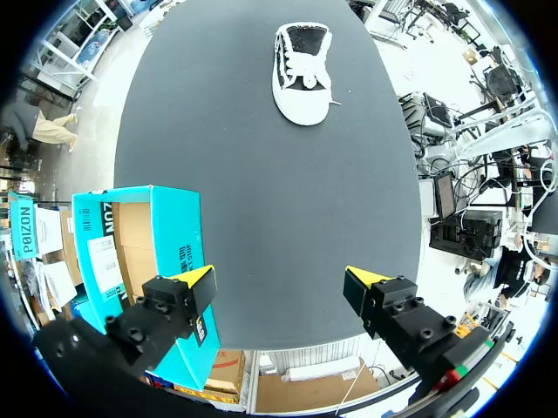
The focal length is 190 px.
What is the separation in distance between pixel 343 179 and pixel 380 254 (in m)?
0.17

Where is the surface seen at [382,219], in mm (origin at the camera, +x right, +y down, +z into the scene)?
(197, 30, 319)

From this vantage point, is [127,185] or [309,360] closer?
[127,185]

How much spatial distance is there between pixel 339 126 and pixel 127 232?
1.629 feet

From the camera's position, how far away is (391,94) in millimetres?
317

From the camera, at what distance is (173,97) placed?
30.6 centimetres

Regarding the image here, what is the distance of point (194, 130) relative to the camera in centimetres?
30.8

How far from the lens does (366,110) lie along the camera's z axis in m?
0.32

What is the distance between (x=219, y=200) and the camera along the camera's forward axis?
311 mm

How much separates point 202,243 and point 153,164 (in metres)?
0.20

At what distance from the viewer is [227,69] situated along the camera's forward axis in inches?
12.13

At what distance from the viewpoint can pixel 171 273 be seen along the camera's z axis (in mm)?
189

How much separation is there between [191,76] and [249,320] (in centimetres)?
54.3

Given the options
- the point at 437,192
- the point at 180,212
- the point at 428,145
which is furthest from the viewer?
the point at 428,145

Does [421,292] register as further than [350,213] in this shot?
Yes

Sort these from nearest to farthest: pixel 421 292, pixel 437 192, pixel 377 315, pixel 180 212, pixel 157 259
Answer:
pixel 377 315 → pixel 157 259 → pixel 180 212 → pixel 437 192 → pixel 421 292

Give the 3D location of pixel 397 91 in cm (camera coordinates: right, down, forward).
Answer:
(98.5, -96.2, 110.5)

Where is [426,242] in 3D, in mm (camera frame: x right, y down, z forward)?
(1191, 311, 1131)

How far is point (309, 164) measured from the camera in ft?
1.03

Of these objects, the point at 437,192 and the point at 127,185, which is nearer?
the point at 127,185

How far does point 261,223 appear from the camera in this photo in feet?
1.03

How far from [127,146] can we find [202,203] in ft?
0.84

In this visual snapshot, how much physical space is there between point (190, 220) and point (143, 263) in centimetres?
18.8
